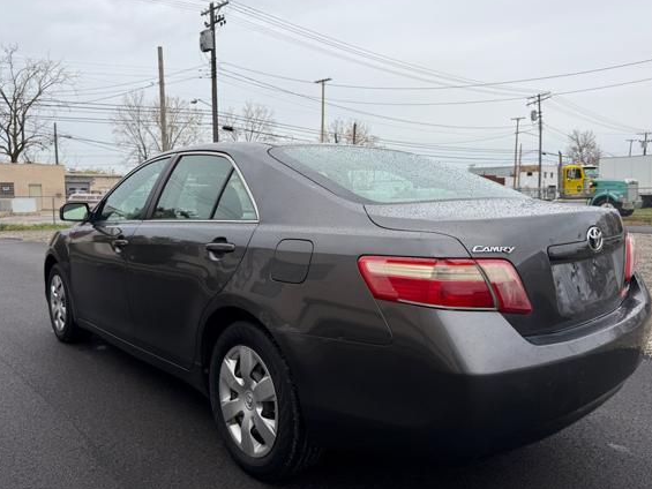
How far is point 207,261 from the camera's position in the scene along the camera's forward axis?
9.20ft

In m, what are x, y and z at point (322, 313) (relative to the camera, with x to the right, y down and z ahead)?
(-0.01, 0.27, 2.18)

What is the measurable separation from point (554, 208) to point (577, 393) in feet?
2.66

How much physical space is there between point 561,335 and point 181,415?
2.25m

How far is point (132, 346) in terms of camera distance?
3599 millimetres

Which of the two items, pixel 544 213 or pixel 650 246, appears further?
pixel 650 246

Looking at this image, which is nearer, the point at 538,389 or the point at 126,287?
the point at 538,389

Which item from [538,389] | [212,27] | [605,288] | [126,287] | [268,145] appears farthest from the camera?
[212,27]

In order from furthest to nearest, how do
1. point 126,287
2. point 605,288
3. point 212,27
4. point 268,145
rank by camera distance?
point 212,27 → point 126,287 → point 268,145 → point 605,288

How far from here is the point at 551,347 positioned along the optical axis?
2027 millimetres

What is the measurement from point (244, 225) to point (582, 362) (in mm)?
1577

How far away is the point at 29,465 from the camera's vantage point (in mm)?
2773

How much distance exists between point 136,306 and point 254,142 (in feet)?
4.13

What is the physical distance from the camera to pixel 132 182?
4.08 metres

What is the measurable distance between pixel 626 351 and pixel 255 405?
1.62 metres

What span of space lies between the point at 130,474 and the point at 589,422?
251 centimetres

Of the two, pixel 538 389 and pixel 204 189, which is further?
pixel 204 189

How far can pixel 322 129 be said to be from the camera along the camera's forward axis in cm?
4233

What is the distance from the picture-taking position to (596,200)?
26768 mm

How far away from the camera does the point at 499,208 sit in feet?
8.00

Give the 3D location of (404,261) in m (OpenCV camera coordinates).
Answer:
(0.28, 0.06, 2.02)

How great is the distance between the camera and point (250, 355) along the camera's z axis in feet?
8.35

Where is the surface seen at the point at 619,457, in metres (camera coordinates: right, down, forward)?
(1.49, 1.08, 2.83)
